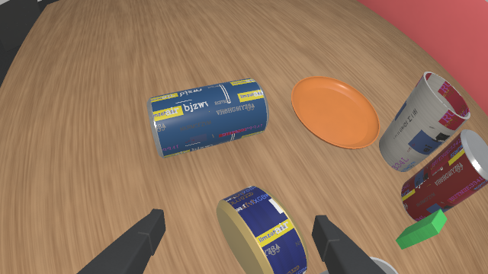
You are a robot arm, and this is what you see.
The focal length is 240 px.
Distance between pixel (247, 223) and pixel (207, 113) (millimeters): 119 millimeters
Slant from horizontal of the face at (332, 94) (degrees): 0°
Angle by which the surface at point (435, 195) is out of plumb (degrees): 0°
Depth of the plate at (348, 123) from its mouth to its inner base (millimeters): 12 millimeters
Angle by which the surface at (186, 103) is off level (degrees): 11°
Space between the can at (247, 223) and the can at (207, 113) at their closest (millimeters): 66 millimeters
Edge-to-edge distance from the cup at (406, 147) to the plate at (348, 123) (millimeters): 8 millimeters
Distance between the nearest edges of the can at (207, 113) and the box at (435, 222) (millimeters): 204 millimeters
